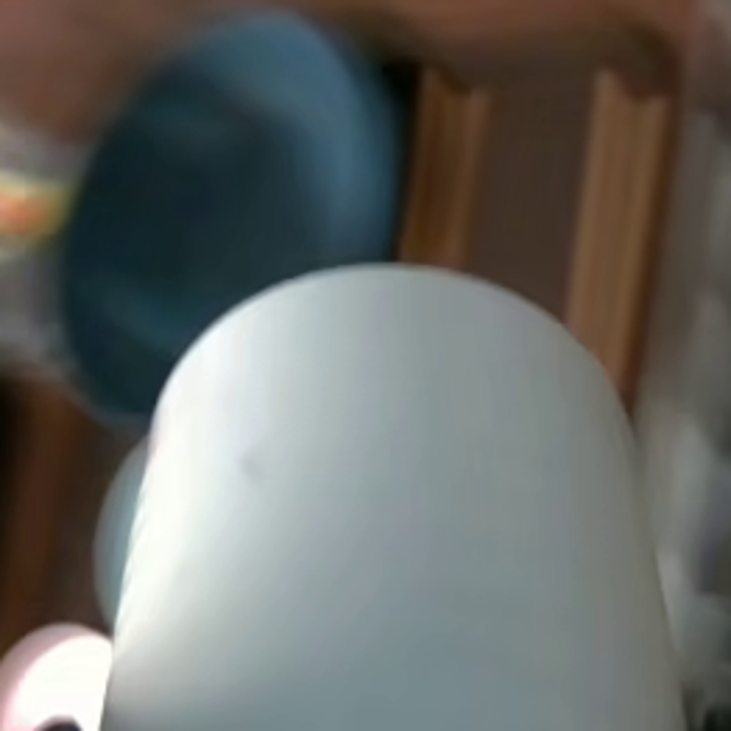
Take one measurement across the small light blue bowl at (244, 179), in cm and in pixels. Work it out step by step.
True size ≈ 19.7 cm
Edges: (60, 304), (384, 86)
Size in the image = √((384 - 60)² + (304 - 86)²) = 391 px
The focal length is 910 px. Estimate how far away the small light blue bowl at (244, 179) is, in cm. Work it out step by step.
Distance from the camera = focal length × true size / size in the image = 910 × 19.7 / 391 = 45.8 cm
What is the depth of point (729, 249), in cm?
28.0
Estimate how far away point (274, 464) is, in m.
0.095
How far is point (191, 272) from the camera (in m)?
0.468
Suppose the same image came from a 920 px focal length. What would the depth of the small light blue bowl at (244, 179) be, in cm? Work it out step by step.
Distance from the camera = focal length × true size / size in the image = 920 × 19.7 / 391 = 46.4 cm
